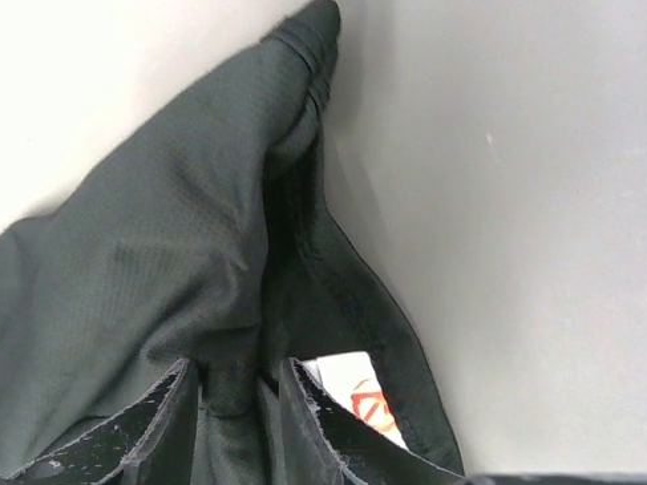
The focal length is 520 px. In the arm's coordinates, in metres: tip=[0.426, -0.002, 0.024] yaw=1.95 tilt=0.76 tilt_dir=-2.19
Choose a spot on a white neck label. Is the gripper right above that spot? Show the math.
White neck label: at (358, 391)
Going straight down, the gripper lands at: (238, 371)
Gap right in the picture ≈ 0.034 m
Gap up in the picture ≈ -0.002 m
Picture right, in the arm's axes = (cos(yaw), sin(yaw)) = (cos(1.95), sin(1.95)) = (-0.370, 0.929)
Picture up, in the arm's axes = (-sin(yaw), cos(yaw)) = (-0.929, -0.370)
Move = gap right * picture right + gap up * picture up = 0.034 * (-0.370, 0.929) + (-0.002) * (-0.929, -0.370) = (-0.011, 0.032) m
Target = tip + move = (0.426, -0.002) + (-0.011, 0.032) = (0.415, 0.030) m
Distance to move = sqrt((-0.011)^2 + 0.032^2) = 0.034 m
Lined up (within 0.02 m)? 0.034 >= 0.02, so no
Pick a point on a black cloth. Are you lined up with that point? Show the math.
Black cloth: at (158, 243)
Going straight down, the gripper lands at: (238, 371)
Gap right in the picture ≈ -0.018 m
Gap up in the picture ≈ 0.036 m
Picture right, in the arm's axes = (cos(yaw), sin(yaw)) = (cos(1.95), sin(1.95)) = (-0.370, 0.929)
Picture up, in the arm's axes = (-sin(yaw), cos(yaw)) = (-0.929, -0.370)
Move = gap right * picture right + gap up * picture up = -0.018 * (-0.370, 0.929) + 0.036 * (-0.929, -0.370) = (-0.027, -0.030) m
Target = tip + move = (0.426, -0.002) + (-0.027, -0.030) = (0.399, -0.032) m
Distance to move = sqrt((-0.027)^2 + (-0.030)^2) = 0.040 m
Lined up (within 0.02 m)? 0.040 >= 0.02, so no
